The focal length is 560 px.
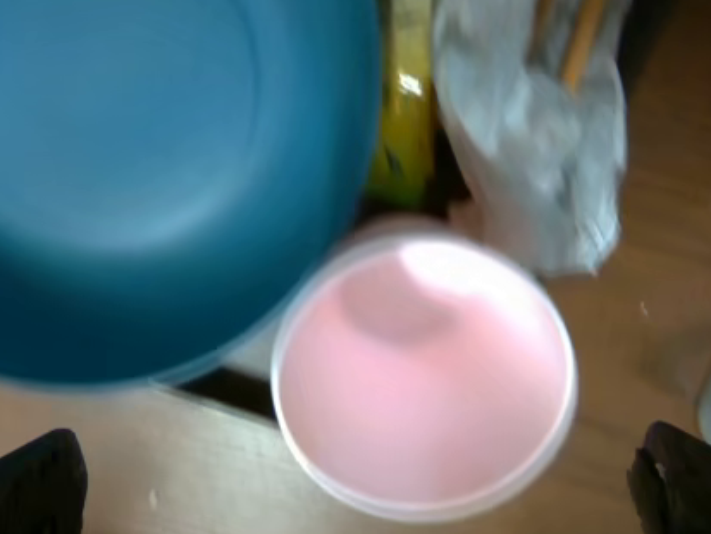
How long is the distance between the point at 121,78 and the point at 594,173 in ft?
0.555

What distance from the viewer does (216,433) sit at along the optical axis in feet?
0.799

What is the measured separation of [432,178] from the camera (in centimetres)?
20.1

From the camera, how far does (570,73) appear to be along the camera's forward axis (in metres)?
0.182

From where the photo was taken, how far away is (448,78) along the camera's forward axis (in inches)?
6.50

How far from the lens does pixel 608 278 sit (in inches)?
8.73

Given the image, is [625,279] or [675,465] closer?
[675,465]

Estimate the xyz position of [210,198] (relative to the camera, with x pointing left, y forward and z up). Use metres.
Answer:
(0.055, 0.214, 0.026)

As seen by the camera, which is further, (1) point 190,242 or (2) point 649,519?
(1) point 190,242

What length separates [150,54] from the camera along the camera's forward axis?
0.656 feet

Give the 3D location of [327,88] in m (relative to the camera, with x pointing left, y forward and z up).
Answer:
(0.009, 0.191, 0.061)

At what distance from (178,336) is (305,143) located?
0.082m

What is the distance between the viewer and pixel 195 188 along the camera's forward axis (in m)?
0.213

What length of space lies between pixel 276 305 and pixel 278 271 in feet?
0.070

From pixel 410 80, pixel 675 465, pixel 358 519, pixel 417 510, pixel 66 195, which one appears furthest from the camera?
pixel 358 519

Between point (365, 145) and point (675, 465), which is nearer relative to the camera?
point (675, 465)

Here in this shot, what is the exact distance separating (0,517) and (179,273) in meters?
0.146

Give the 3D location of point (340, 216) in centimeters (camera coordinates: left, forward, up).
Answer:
(0.5, 17.1, 1.6)

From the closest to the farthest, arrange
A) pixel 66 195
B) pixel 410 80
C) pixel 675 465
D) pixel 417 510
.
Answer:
pixel 675 465
pixel 417 510
pixel 410 80
pixel 66 195

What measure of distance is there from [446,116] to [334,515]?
18.4 cm

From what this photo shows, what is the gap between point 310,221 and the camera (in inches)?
7.38

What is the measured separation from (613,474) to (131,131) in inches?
9.69

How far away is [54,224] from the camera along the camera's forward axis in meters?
0.217
